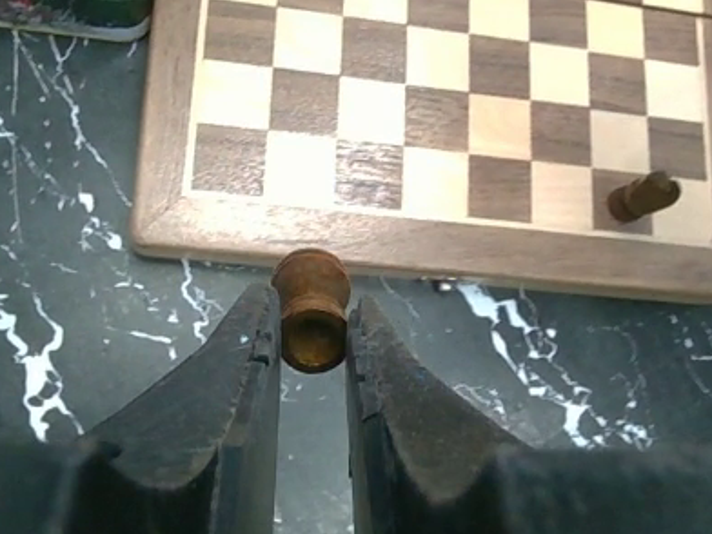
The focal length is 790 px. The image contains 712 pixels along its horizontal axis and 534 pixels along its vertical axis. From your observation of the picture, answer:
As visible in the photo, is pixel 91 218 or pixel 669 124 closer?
pixel 91 218

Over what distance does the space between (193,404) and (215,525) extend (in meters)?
0.03

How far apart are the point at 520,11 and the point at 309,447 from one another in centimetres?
22.7

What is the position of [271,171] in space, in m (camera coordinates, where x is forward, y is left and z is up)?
(0.336, 0.037, 0.041)

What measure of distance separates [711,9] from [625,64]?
62 millimetres

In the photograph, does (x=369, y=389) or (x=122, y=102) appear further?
(x=122, y=102)

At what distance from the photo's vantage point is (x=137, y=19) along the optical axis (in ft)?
1.10

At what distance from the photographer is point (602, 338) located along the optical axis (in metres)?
0.39

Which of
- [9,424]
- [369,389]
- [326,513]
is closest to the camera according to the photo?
[369,389]

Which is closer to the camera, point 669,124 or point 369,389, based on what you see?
point 369,389

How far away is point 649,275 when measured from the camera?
0.37 metres

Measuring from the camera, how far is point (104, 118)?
1.143ft

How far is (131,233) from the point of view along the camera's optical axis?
1.056 ft

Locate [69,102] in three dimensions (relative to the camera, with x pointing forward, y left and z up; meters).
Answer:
(0.346, 0.129, 0.074)

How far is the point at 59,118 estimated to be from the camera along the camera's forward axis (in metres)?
0.34

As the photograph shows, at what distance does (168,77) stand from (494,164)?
0.496 feet

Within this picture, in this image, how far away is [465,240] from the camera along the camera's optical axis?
0.35 metres

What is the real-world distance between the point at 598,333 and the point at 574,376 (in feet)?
0.08

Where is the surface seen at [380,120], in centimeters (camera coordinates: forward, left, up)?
(35.1, -1.1, 6.6)

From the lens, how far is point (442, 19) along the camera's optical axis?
36.6cm

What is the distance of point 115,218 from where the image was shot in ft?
1.12

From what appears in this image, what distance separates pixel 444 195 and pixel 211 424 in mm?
277

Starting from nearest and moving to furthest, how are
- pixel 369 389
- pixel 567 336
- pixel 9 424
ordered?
pixel 369 389
pixel 9 424
pixel 567 336
